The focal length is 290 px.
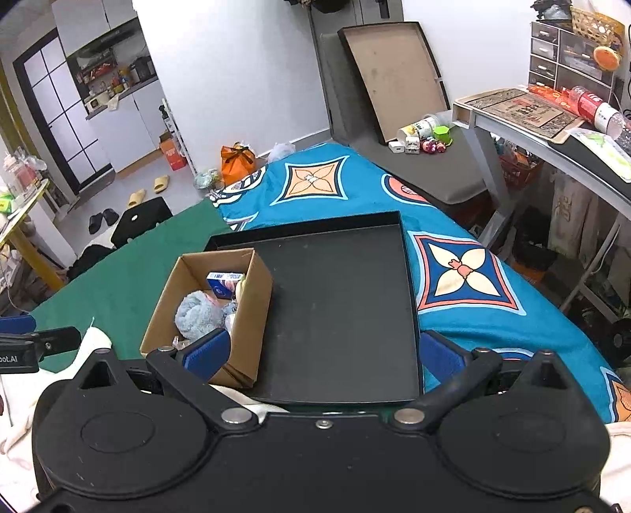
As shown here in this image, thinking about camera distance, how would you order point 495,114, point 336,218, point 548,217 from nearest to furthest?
point 495,114, point 336,218, point 548,217

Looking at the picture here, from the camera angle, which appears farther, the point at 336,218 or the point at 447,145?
the point at 447,145

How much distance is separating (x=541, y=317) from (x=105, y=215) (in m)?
2.44

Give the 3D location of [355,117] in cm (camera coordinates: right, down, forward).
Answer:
(9.8, -45.1, 86.2)

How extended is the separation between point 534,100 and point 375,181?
428mm

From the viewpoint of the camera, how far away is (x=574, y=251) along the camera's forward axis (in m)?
0.56

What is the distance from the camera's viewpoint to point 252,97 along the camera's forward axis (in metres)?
1.51

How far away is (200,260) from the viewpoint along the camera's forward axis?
48.2 centimetres

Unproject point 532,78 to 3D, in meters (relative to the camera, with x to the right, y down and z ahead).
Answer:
(0.495, -0.430, 0.468)

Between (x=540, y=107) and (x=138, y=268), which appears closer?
(x=540, y=107)

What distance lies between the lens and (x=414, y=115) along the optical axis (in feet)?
2.92

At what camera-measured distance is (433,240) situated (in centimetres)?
51.8

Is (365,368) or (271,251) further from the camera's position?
(271,251)

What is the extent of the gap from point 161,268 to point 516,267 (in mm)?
960

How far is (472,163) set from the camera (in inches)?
28.75

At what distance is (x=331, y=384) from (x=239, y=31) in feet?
5.61

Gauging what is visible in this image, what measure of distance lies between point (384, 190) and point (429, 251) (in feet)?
0.70

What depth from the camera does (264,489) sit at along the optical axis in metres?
0.04

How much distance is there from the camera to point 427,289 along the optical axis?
460 millimetres

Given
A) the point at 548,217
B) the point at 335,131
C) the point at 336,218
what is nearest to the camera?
the point at 336,218

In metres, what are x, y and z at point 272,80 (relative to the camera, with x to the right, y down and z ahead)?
(-0.309, -1.055, 1.494)

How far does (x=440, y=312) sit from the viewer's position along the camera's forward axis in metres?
0.43

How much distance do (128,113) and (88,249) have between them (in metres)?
1.62
